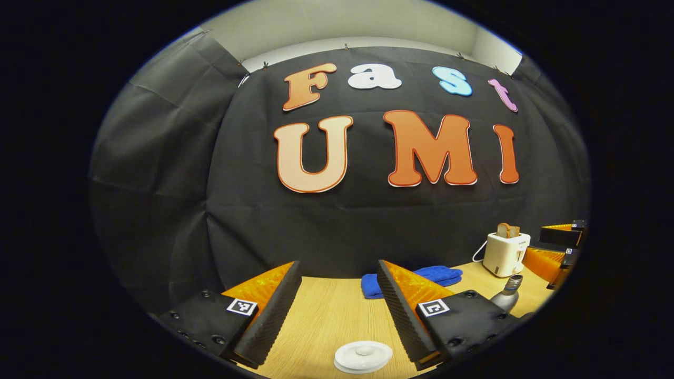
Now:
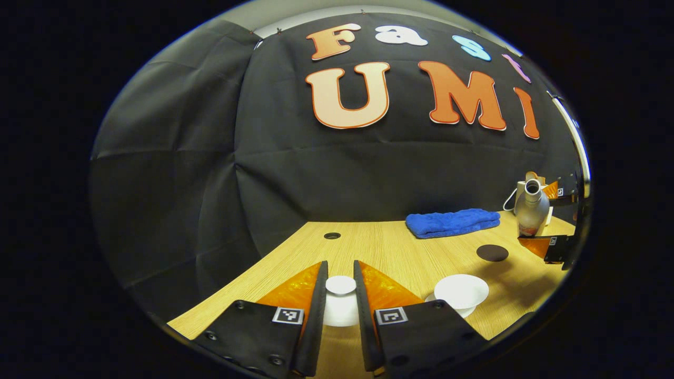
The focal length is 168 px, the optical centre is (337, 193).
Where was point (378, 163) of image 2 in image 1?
[333, 225]
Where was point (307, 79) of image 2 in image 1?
[275, 133]
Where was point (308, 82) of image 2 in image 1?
[276, 137]
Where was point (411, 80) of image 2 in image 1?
[373, 137]
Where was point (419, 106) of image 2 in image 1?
[379, 168]
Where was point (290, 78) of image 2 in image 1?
[262, 128]
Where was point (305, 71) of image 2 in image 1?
[275, 123]
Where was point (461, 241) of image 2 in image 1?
hidden
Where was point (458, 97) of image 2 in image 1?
[423, 152]
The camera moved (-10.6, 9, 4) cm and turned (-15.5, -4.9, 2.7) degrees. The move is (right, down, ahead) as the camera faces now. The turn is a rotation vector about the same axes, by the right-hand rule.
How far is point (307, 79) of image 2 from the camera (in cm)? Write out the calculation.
In image 1: (275, 133)
Lens distortion: too large to triangulate
Depth by eye ≈ 53.2 cm
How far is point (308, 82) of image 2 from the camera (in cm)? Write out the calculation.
In image 1: (276, 137)
Lens distortion: too large to triangulate
Depth by eye ≈ 53.6 cm
